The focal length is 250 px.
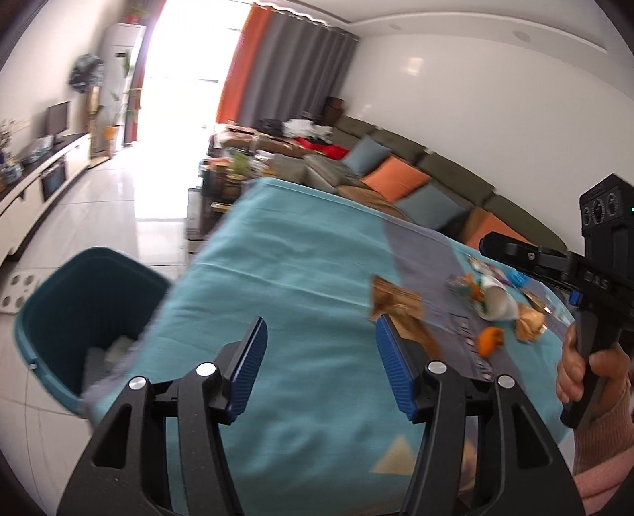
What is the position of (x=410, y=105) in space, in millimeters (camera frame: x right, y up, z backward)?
(926, 1516, -1999)

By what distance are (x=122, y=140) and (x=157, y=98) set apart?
730mm

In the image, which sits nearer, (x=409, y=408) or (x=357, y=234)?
(x=409, y=408)

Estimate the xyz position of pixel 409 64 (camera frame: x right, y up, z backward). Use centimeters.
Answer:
(99.0, 208.0, -191.5)

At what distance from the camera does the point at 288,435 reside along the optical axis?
4.21 inches

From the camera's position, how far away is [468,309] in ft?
0.862

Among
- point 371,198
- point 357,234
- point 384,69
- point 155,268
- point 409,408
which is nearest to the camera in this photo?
point 409,408

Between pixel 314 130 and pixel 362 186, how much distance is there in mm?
1243

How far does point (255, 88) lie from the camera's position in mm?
2577

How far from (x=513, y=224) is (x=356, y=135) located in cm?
178.1

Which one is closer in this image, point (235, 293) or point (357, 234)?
point (235, 293)

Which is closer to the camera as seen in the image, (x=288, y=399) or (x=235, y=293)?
(x=288, y=399)

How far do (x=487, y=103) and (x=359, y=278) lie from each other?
82.42 inches

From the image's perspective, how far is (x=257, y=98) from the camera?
105.64 inches

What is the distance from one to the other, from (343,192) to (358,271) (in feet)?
4.644

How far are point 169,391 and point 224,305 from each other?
4.31 inches

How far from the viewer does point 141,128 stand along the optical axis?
230.7 cm

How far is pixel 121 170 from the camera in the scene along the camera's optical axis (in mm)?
1684

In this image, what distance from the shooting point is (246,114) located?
2.783m

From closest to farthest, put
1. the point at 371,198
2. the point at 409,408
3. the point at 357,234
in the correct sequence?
1. the point at 409,408
2. the point at 357,234
3. the point at 371,198

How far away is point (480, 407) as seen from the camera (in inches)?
2.21

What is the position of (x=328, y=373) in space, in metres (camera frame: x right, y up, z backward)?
(0.007, -0.076, -0.151)

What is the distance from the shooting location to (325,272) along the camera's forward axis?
0.232 m
